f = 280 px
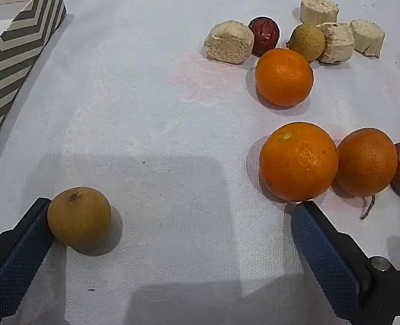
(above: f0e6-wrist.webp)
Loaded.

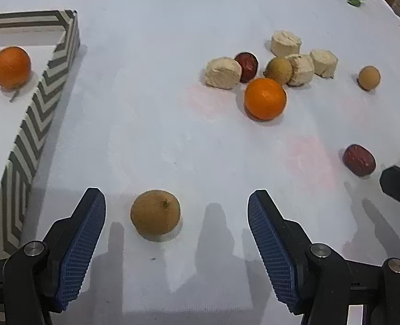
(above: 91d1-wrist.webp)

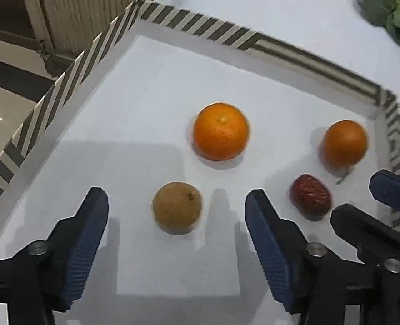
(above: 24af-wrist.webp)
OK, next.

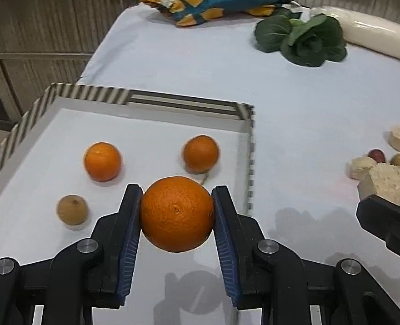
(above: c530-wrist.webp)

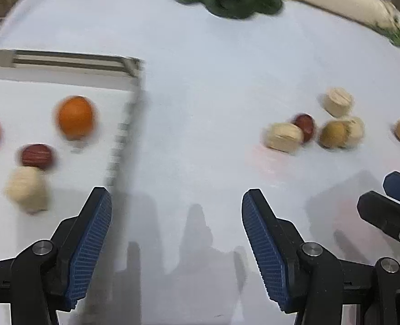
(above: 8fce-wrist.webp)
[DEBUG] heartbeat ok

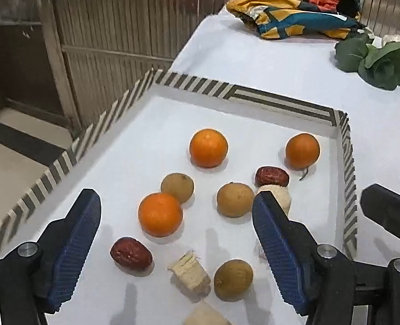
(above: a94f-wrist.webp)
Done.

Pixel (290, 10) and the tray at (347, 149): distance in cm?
33.9cm
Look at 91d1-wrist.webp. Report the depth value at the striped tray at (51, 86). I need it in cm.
16.0cm
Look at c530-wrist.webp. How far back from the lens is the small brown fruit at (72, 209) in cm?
19.9cm
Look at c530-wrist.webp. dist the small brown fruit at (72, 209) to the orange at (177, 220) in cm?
13.0cm
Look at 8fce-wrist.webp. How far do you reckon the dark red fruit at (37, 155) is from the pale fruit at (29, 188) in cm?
2.8cm
